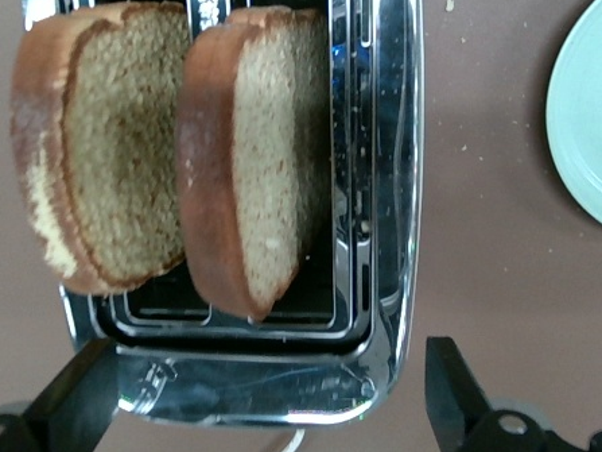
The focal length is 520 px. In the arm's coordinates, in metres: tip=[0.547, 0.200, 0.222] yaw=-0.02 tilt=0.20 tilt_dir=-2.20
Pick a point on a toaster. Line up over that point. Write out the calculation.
Toaster: at (388, 23)
Where the gripper would land: (291, 284)
Error right in the image ≈ 0.037 m
Error up in the image ≈ 0.097 m
Image right, in the arm's axes = (cos(yaw), sin(yaw)) = (cos(-0.02), sin(-0.02)) = (1.000, -0.020)
Image up, in the arm's axes = (-sin(yaw), cos(yaw)) = (0.020, 1.000)
Move = error right · image right + error up · image up = 0.037 · (1.000, -0.020) + 0.097 · (0.020, 1.000) = (0.039, 0.096) m
Target = tip + move = (0.547, 0.200) + (0.039, 0.096) = (0.586, 0.296) m
Length of the move = √(0.039² + 0.096²) = 0.104 m
Lined up already (within 0.02 m)? 0.104 ≥ 0.02, so no
